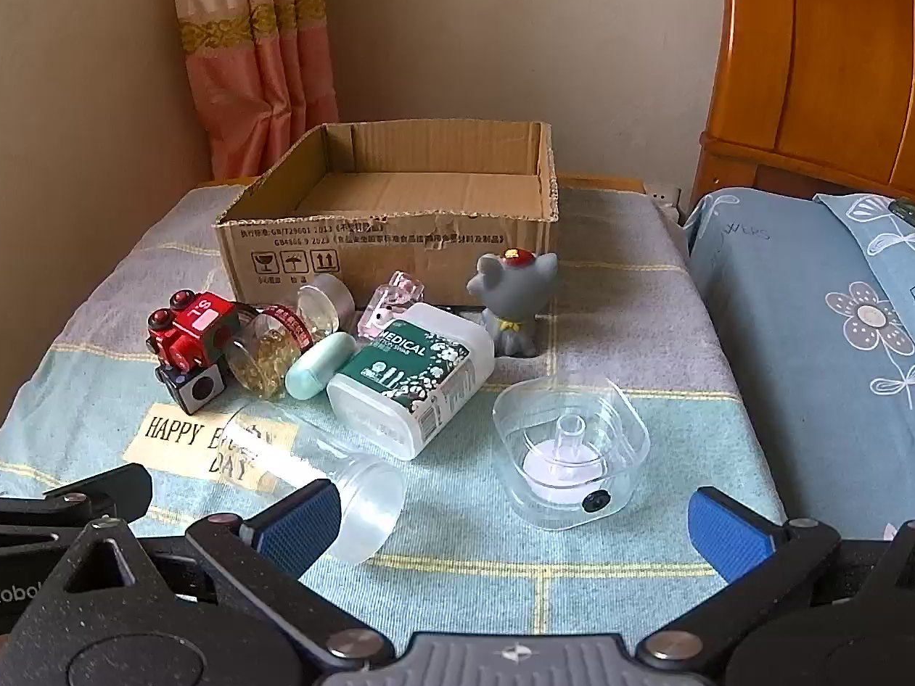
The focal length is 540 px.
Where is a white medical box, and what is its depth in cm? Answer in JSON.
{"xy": [416, 383], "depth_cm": 28.6}
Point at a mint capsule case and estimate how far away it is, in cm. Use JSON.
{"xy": [321, 376], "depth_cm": 29.2}
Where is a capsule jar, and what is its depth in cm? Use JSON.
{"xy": [274, 347], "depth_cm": 31.6}
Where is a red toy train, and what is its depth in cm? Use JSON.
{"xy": [191, 336], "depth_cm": 29.2}
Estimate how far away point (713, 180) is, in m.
0.871
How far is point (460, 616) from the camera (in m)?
0.232
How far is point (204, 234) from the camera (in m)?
0.468
